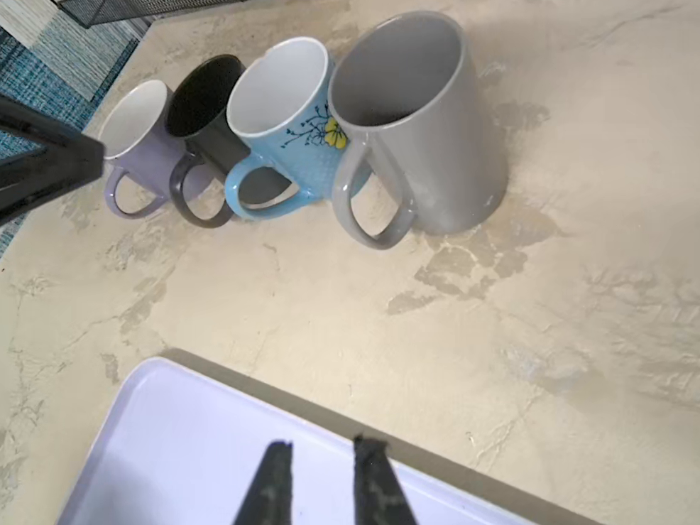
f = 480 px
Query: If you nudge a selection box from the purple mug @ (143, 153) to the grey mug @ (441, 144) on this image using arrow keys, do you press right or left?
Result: right
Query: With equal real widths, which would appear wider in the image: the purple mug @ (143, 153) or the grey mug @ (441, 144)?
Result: the grey mug
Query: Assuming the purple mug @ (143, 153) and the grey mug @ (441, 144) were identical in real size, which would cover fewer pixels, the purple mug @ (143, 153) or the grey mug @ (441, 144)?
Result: the purple mug
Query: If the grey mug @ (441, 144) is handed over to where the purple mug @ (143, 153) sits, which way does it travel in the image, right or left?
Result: left
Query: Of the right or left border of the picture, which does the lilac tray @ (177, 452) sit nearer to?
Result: left
